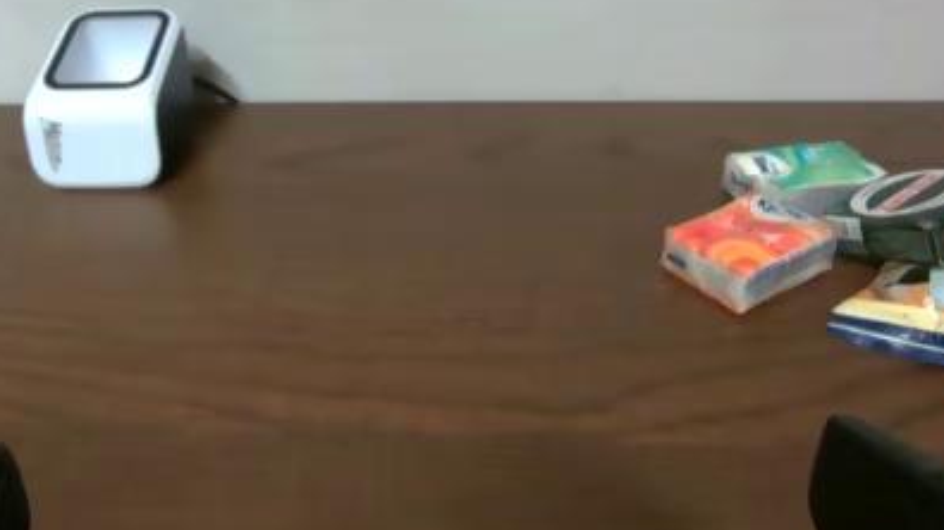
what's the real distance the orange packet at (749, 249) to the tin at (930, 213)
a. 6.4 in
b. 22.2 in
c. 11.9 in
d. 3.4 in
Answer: d.
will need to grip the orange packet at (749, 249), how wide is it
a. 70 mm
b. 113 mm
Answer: a.
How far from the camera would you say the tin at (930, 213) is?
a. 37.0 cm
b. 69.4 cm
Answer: a.
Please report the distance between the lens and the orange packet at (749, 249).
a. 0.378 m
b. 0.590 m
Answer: a.
